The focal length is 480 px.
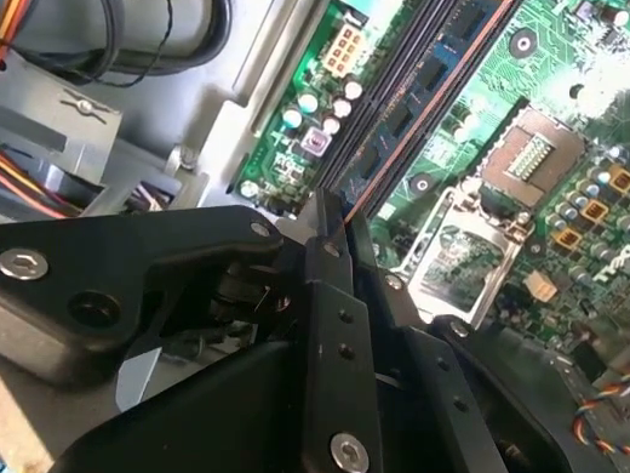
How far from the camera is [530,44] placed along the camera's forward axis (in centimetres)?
20.3

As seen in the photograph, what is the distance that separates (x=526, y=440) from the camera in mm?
91

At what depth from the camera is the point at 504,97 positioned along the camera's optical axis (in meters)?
0.21

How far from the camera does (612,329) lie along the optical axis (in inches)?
10.72

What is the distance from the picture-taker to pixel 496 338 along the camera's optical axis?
286 millimetres

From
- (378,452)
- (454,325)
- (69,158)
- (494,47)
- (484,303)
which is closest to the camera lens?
(378,452)

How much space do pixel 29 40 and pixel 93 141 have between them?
0.239 feet

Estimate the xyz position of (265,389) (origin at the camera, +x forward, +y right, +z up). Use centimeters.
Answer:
(7.6, -0.8, -2.4)

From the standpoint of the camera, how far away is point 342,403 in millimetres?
70

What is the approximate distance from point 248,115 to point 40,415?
18.4 centimetres

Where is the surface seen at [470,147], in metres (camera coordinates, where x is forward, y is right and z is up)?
(0.226, 0.074, 0.042)

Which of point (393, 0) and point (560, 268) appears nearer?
point (393, 0)

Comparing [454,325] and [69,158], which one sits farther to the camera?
[69,158]

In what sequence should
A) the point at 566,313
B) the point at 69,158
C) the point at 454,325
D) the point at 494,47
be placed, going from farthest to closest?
the point at 566,313
the point at 494,47
the point at 69,158
the point at 454,325

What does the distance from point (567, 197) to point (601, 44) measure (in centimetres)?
7.2

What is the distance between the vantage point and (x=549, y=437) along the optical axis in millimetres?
88

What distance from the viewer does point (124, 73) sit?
211 mm

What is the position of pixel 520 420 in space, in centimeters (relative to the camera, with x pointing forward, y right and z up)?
(9.3, 4.0, -3.6)

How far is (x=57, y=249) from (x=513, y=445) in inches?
3.53

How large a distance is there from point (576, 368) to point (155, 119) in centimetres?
27.3

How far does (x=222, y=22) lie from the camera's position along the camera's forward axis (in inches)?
8.07

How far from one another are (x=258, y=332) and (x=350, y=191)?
0.07 m

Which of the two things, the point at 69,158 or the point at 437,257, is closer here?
the point at 69,158
